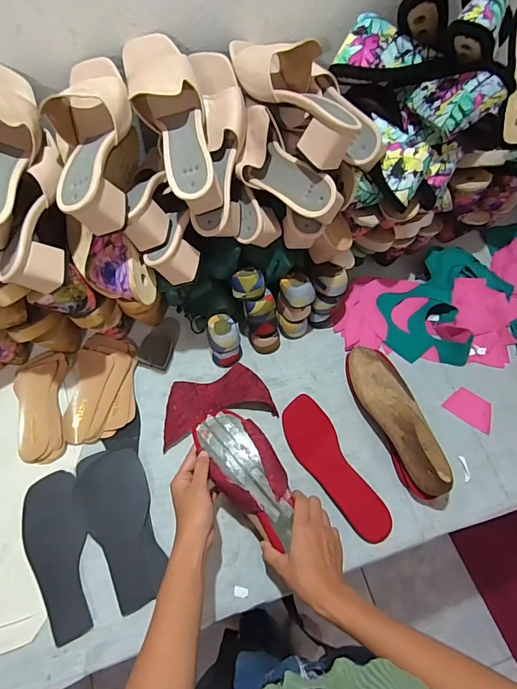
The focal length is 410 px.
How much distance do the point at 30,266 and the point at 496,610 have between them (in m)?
1.475

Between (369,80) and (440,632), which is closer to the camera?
(369,80)

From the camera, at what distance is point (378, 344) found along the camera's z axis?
73.8 cm

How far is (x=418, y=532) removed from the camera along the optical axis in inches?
23.67

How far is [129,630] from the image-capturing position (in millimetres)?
539

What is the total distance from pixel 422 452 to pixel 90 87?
60.8 cm

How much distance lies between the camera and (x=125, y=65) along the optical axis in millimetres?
539

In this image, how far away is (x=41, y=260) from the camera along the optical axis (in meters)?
0.487

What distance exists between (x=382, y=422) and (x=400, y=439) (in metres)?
0.038

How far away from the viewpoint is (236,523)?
1.956ft

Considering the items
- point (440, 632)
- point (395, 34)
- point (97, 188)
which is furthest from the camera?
point (440, 632)

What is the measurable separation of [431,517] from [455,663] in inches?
9.92

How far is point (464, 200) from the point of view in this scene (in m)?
0.690

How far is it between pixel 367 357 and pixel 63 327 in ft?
1.589

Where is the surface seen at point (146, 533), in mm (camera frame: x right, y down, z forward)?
(-161, 272, 593)

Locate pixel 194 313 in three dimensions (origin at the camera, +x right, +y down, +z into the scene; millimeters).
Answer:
(-111, -53, 712)

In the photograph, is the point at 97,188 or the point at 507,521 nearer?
the point at 97,188

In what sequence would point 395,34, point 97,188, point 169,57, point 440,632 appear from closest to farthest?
1. point 97,188
2. point 169,57
3. point 395,34
4. point 440,632

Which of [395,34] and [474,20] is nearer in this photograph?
[474,20]

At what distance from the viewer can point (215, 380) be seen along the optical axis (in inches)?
27.17

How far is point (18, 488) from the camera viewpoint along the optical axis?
60.7 centimetres

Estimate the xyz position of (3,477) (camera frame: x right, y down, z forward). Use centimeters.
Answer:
(-38.2, 20.0, 61.8)

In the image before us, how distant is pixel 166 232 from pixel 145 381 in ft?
0.893
